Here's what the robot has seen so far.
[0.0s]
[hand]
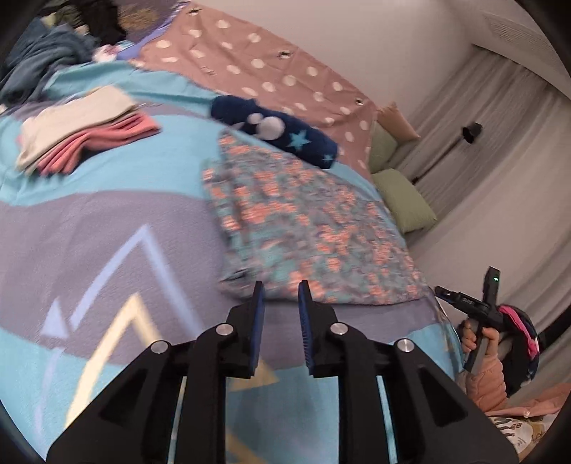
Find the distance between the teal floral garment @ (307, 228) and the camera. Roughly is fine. 273 millimetres
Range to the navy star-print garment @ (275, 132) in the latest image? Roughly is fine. 500 millimetres
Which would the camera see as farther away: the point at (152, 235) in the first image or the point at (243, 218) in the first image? The point at (243, 218) in the first image
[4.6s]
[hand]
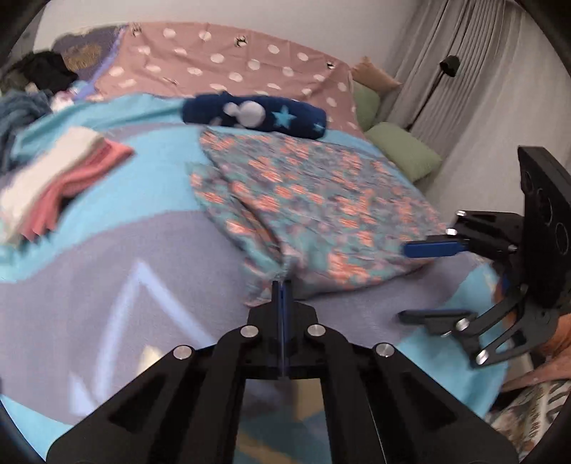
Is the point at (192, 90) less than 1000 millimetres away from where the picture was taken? Yes
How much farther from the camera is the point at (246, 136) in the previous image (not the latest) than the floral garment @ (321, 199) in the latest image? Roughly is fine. 158 millimetres
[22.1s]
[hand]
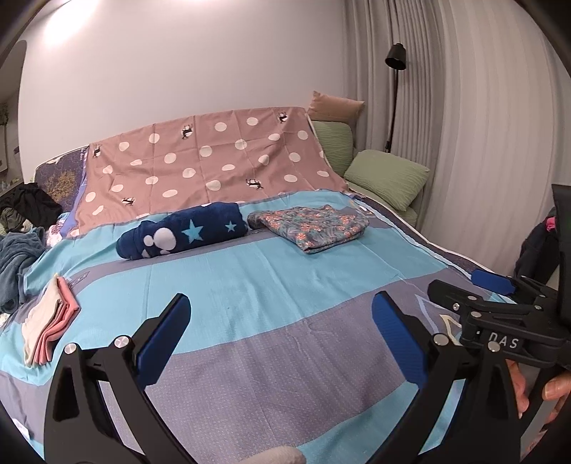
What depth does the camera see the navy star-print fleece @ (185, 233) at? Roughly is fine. 495 millimetres
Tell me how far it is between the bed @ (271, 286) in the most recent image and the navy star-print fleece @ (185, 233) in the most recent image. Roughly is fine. 263 millimetres
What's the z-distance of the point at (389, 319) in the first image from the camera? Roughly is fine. 271 millimetres
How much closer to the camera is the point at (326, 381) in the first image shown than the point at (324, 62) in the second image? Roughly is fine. 909 millimetres
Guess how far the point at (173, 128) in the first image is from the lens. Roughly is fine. 310 millimetres
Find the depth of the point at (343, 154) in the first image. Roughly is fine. 1123 millimetres
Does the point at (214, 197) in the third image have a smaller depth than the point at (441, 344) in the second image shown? No
